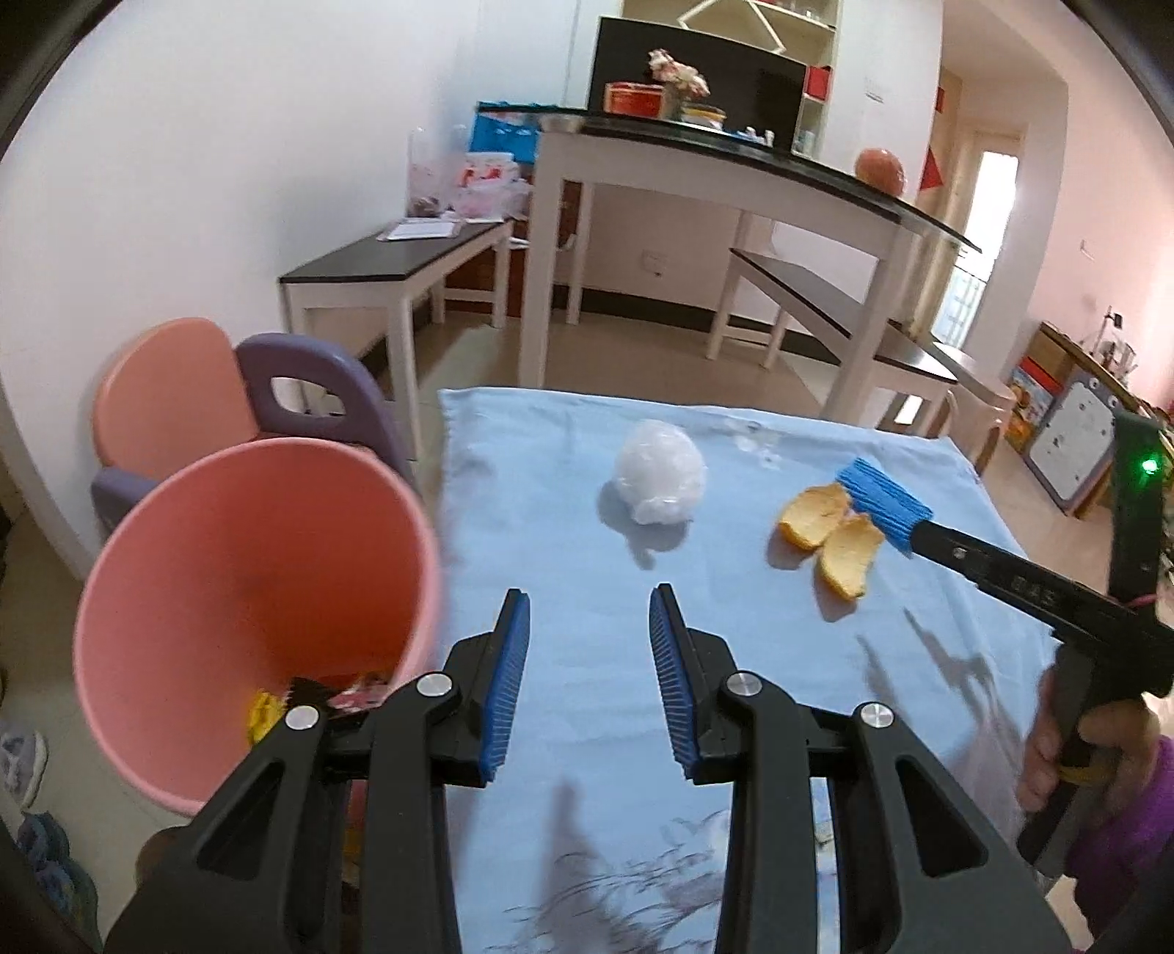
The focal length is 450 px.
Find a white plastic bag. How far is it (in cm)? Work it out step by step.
Location: (658, 465)
Edges: (660, 420), (660, 523)
Span in the image = 523 - 420 = 103 px
True span ~ 6.1 cm
Distance from the camera = focal length * true span / span in the image = 450 * 6.1 / 103 = 26.7 cm
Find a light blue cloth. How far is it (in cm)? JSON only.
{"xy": [588, 849], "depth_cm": 13.4}
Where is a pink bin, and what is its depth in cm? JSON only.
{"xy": [283, 558], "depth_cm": 27.1}
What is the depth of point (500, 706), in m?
0.08
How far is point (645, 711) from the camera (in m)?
0.19
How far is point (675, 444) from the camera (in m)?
0.26
